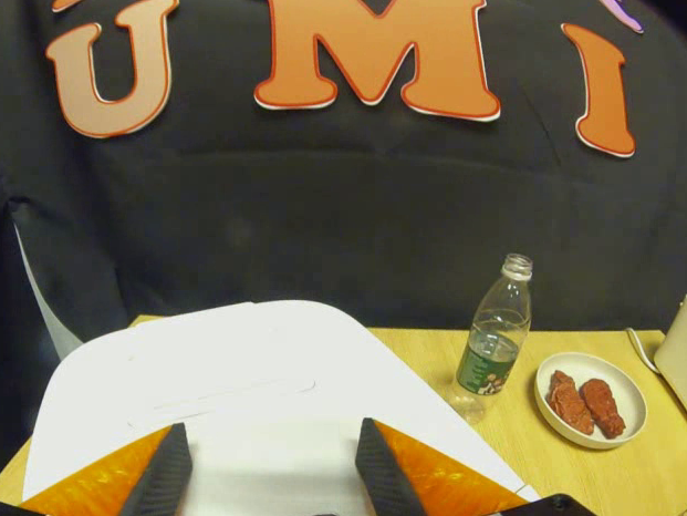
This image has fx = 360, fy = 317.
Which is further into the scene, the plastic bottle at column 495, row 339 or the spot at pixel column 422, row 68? the spot at pixel column 422, row 68
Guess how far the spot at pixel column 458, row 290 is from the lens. 57.1 centimeters
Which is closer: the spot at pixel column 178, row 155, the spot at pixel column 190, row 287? the spot at pixel column 178, row 155
